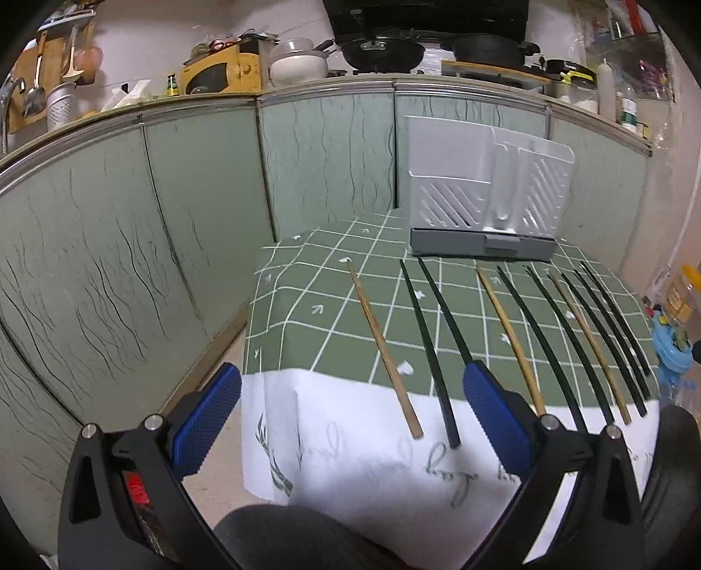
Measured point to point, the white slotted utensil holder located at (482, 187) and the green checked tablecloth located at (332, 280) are 22 centimeters apart.
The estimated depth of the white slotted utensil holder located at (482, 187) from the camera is 29 centimeters.
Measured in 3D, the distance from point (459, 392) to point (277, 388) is 15 centimeters.
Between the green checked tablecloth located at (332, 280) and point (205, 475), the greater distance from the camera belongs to point (205, 475).
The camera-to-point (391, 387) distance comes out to 20 centimeters.
